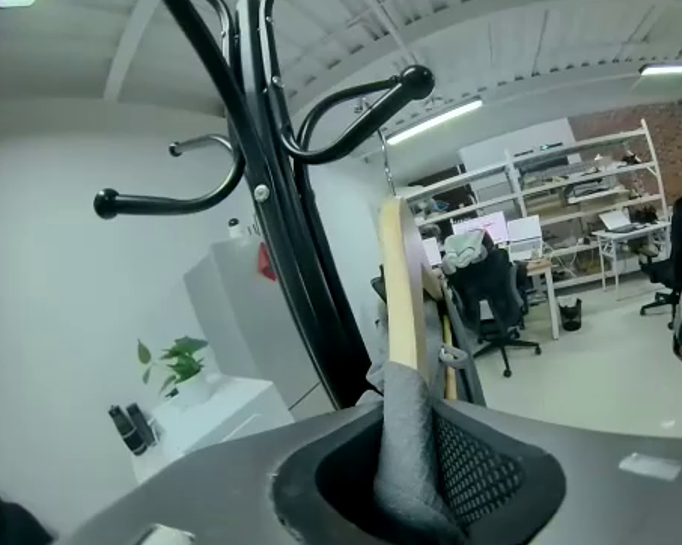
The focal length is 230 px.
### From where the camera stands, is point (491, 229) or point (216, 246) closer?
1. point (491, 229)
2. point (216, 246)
2. point (216, 246)

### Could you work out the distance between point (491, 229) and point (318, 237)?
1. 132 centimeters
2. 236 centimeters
2. 236 centimeters

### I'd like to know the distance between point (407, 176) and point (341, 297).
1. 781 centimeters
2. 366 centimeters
2. 366 centimeters

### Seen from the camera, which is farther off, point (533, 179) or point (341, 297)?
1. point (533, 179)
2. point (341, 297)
1. point (533, 179)

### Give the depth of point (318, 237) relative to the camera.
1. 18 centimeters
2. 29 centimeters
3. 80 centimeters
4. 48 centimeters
1. 18 centimeters

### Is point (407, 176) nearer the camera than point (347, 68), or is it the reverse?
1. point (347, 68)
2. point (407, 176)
1. point (347, 68)

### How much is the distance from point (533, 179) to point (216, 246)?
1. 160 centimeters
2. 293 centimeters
2. 293 centimeters

